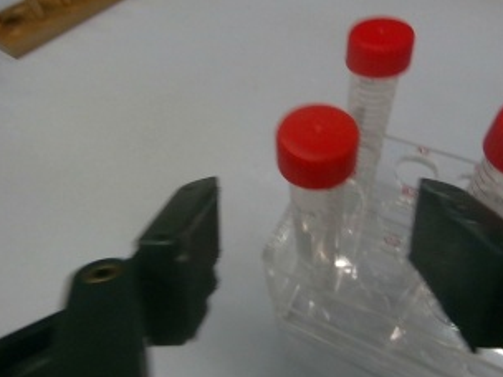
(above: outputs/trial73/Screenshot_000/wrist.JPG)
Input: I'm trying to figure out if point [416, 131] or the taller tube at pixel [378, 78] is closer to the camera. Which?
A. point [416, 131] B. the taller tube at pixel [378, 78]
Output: B
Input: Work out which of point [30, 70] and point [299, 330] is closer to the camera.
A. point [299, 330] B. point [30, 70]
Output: A
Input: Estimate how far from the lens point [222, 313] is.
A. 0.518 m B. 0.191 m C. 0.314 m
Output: B
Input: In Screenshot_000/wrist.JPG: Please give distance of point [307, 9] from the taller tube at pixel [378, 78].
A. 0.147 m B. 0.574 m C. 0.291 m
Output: C
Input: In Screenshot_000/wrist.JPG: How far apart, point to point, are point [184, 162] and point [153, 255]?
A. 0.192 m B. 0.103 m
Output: A
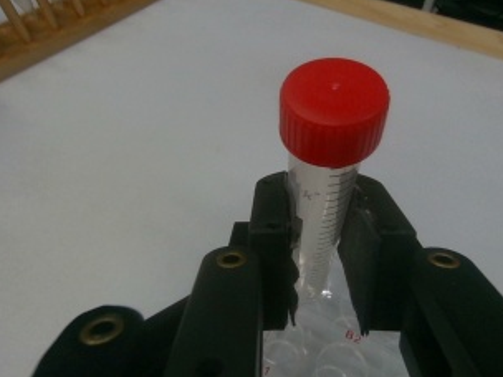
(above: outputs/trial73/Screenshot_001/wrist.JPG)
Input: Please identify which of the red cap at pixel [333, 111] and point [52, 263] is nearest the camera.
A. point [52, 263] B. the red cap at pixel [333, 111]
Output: B
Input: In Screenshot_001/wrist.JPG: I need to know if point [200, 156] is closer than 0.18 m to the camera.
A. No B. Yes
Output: A
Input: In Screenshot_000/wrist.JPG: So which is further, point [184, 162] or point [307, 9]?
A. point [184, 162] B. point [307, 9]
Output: B
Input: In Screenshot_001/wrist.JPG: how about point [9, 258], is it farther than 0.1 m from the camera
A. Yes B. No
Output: A
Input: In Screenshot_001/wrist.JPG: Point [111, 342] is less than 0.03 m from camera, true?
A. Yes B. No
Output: B
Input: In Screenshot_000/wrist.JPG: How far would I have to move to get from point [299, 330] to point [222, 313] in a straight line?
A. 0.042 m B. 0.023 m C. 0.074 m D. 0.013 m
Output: A
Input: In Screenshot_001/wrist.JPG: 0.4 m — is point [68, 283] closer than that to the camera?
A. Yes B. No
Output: A
